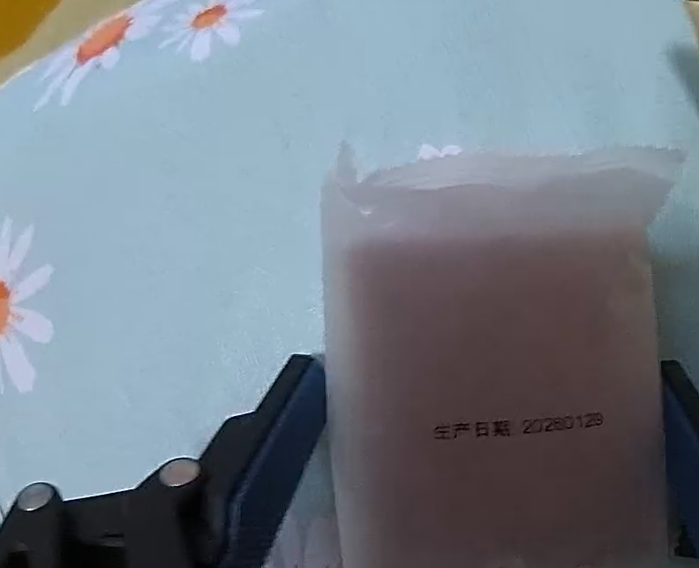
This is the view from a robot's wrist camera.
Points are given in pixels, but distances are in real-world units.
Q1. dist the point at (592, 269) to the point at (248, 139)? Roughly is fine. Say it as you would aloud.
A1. four inches

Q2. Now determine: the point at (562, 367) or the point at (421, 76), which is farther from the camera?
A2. the point at (421, 76)

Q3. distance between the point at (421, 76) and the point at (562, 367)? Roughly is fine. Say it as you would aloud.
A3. three inches

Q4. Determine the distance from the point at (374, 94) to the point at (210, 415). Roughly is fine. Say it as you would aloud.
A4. four inches

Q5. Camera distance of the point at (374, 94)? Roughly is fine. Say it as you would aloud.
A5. five inches

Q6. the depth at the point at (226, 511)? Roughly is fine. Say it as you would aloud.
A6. three inches

